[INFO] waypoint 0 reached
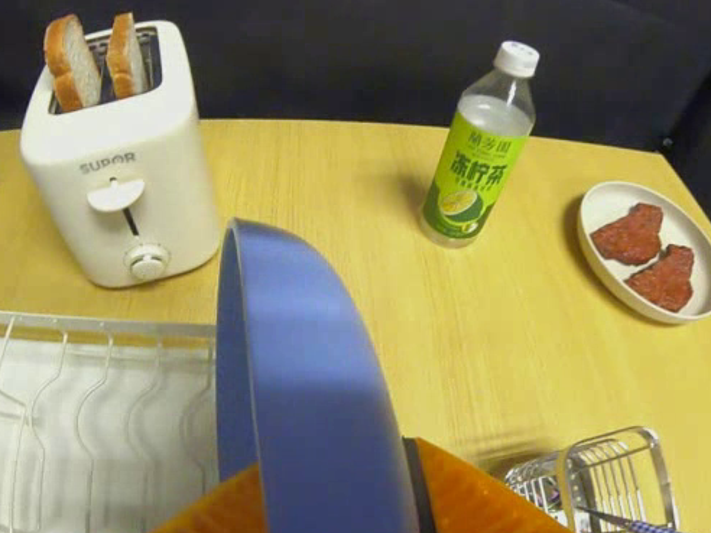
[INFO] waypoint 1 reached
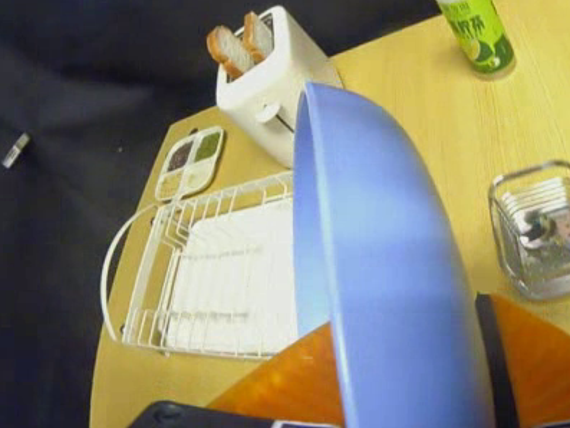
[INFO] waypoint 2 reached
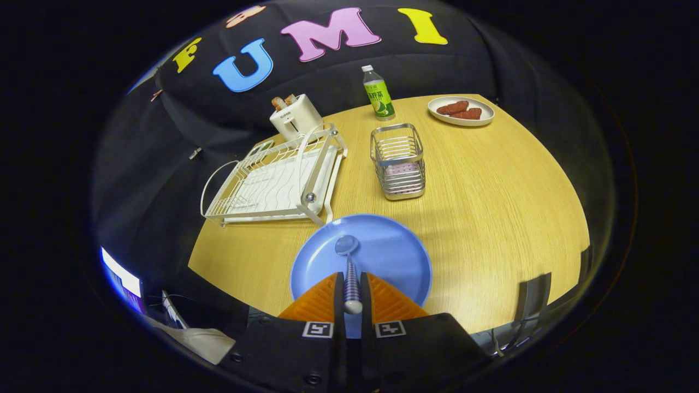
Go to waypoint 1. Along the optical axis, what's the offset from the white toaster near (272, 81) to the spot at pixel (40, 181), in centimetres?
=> 57.1 cm
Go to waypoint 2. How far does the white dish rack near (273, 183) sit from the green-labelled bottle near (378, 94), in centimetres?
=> 41.7 cm
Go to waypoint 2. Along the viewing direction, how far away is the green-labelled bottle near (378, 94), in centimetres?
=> 40.4 cm
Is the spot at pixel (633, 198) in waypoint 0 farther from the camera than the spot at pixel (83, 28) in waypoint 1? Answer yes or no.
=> No
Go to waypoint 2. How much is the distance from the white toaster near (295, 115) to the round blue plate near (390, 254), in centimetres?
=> 48.9 cm
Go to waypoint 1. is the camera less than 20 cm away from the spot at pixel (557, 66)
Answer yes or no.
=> No
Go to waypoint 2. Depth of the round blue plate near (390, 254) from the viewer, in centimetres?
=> 23.7 cm
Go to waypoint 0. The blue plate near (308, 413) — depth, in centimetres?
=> 9.8 cm
